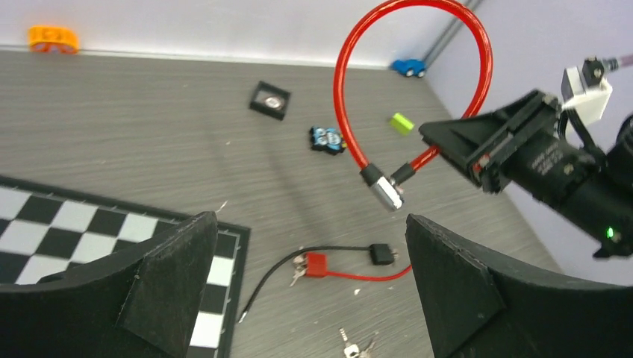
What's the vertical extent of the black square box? I'd say 1.6cm.
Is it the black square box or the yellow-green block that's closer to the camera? Should be the black square box.
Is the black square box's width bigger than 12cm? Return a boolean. false
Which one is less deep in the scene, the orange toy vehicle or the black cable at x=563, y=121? The black cable is in front.
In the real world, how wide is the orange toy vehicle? I'd put it at 3.9cm.
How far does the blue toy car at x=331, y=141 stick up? It stands 2.0cm high.
